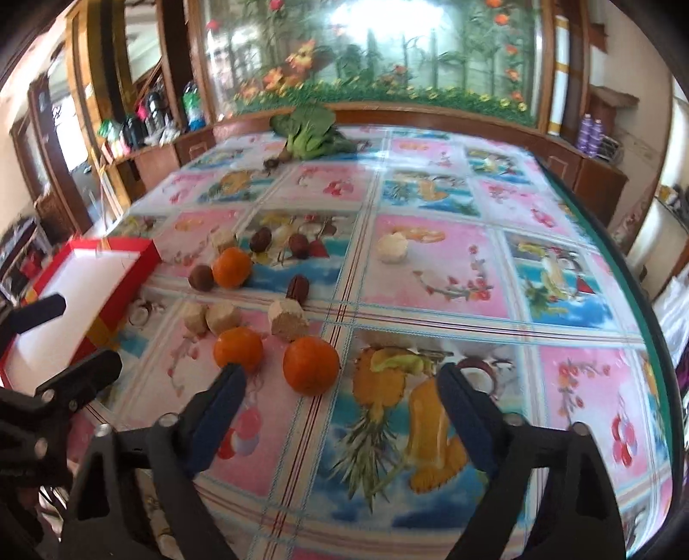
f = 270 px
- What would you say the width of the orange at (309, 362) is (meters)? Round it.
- 0.03 m
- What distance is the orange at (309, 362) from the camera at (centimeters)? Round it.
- 13 cm
